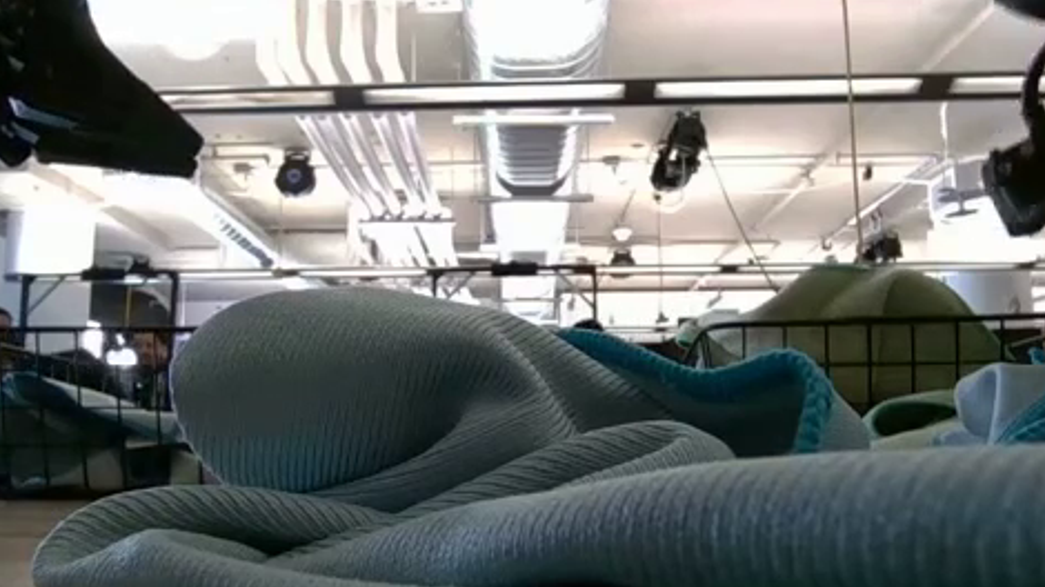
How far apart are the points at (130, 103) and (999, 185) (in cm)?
40.1
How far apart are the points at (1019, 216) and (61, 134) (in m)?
0.471
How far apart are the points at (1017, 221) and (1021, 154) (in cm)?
4.9
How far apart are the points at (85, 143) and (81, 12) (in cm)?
7.6
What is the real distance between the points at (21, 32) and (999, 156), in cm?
42.1
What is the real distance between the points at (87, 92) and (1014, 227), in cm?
43.7
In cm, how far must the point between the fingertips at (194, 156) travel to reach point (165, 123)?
3.1
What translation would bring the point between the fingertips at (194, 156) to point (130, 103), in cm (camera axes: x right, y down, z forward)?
-1.2, -1.2, -4.1
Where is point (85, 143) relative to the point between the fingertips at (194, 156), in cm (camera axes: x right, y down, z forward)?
-5.5, -0.6, -0.2
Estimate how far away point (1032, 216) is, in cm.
34.8
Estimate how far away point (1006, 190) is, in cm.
33.2
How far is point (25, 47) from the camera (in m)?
0.294
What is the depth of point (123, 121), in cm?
32.9
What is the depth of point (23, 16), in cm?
29.1
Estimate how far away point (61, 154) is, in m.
0.370
